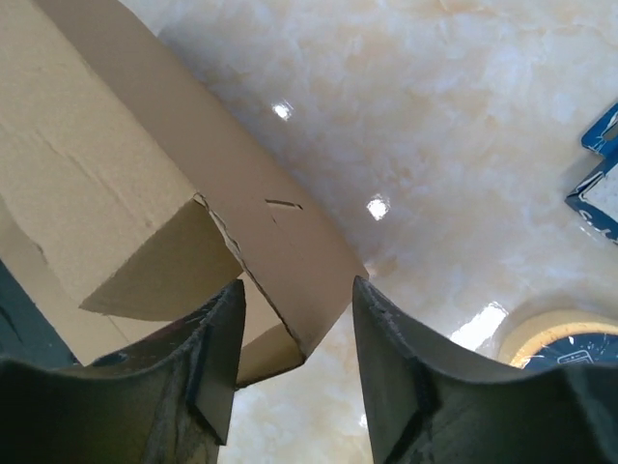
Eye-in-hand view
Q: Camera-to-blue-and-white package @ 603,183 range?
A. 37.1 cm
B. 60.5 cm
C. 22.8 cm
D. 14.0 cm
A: C. 22.8 cm
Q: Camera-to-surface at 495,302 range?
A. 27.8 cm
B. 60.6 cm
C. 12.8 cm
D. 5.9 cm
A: A. 27.8 cm
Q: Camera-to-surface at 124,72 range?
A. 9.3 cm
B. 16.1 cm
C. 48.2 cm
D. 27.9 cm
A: B. 16.1 cm
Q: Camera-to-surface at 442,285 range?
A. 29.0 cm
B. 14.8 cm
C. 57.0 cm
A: A. 29.0 cm
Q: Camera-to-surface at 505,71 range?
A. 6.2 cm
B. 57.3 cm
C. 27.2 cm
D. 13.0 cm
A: C. 27.2 cm
